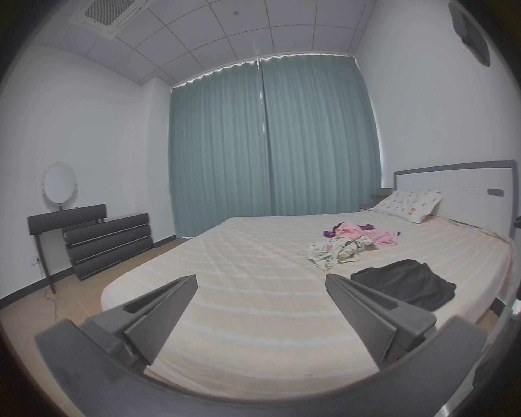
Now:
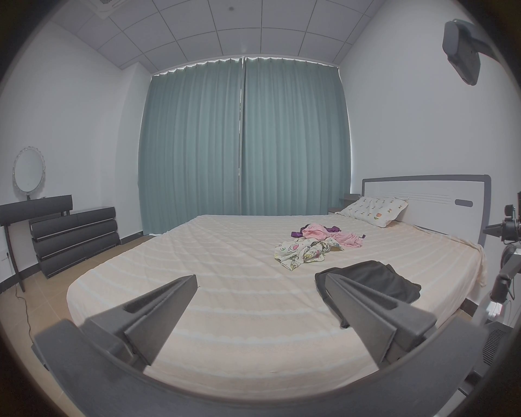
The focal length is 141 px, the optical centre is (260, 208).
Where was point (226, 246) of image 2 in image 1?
[259, 247]
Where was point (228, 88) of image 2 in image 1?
[247, 91]
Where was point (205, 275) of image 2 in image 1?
[240, 276]
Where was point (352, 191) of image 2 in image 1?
[383, 186]
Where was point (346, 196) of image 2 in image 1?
[378, 191]
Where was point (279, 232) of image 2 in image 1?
[311, 232]
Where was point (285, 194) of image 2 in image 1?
[314, 193]
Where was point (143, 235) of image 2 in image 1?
[176, 239]
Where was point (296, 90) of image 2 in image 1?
[316, 85]
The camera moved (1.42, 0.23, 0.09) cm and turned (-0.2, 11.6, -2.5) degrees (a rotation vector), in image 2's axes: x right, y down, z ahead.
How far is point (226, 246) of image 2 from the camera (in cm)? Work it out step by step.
In image 1: (259, 247)
Lens distortion: small
Without the rotation = (259, 247) rotated by (0.2, -11.6, 2.5) degrees = (228, 247)
Shift in x = 228 - 226 = 2 px, too small to triangulate
Depth by eye ≈ 68.6 cm
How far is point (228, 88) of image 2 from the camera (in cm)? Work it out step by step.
In image 1: (247, 91)
Lens distortion: too large to triangulate
Depth by eye ≈ 166.1 cm
